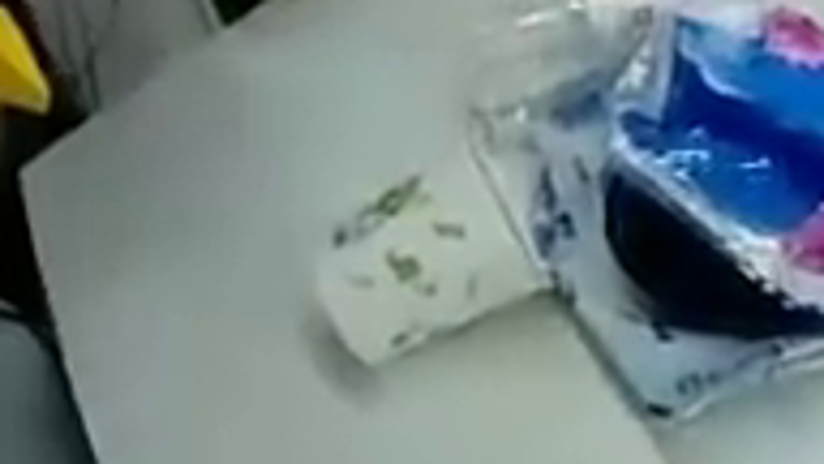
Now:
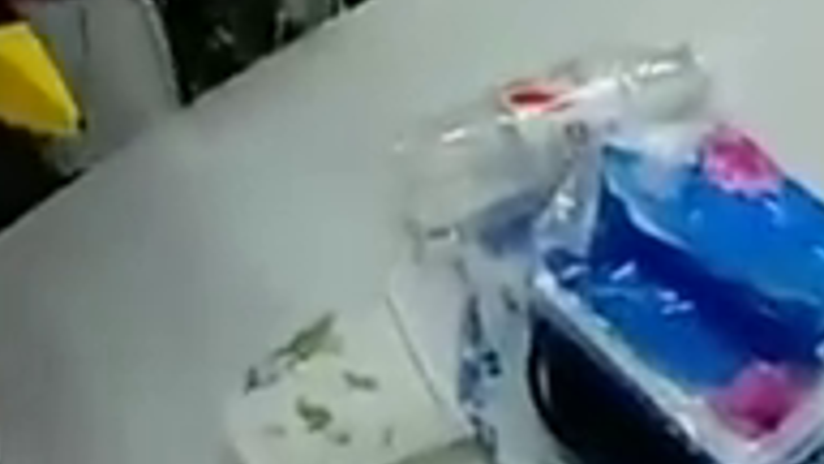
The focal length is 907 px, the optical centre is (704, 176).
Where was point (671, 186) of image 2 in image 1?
[739, 56]
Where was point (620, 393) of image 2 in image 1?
[695, 240]
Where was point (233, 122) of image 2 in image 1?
[289, 29]
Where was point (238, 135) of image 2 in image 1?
[296, 39]
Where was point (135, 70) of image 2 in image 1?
[165, 8]
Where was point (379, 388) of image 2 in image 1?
[467, 236]
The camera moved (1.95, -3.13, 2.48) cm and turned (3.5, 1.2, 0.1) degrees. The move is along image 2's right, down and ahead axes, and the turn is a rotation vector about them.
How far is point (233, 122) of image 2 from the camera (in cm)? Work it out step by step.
In image 1: (289, 29)
Lens distortion: too large to triangulate
Depth by eye ~ 57.1 cm
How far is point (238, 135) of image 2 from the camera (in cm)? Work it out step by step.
In image 1: (296, 39)
Lens distortion: too large to triangulate
Depth by eye ~ 55.4 cm
